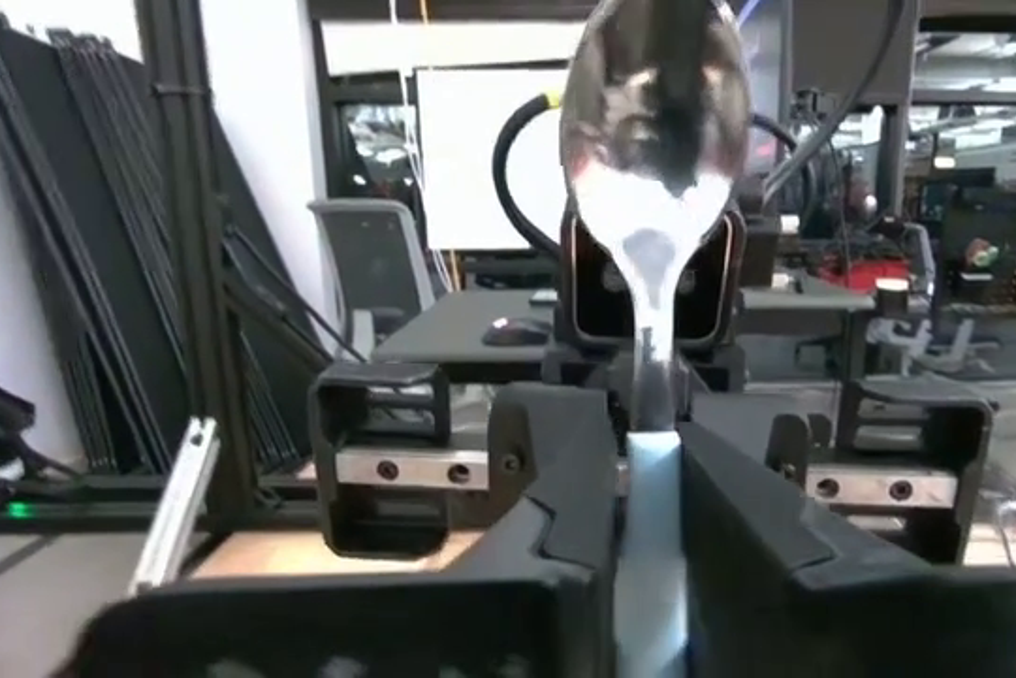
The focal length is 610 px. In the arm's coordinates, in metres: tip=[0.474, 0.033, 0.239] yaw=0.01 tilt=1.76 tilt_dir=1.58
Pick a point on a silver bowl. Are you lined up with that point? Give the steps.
Silver bowl: at (657, 95)
Spot straight below the gripper: (660, 441)
Gap right in the picture ≈ -0.002 m
Gap up in the picture ≈ 0.004 m
Picture right, in the arm's axes = (cos(yaw), sin(yaw)) = (cos(0.01), sin(0.01)) = (1.000, 0.010)
Picture up, in the arm's axes = (-sin(yaw), cos(yaw)) = (-0.010, 1.000)
Move = gap right * picture right + gap up * picture up = -0.002 * (1.000, 0.010) + 0.004 * (-0.010, 1.000) = (-0.002, 0.004) m
New position = tip + move = (0.474, 0.033) + (-0.002, 0.004) = (0.472, 0.037) m
Length of the move = sqrt((-0.002)^2 + 0.004^2) = 0.004 m
Lined up (within 0.02 m)? 0.004 < 0.02, so yes
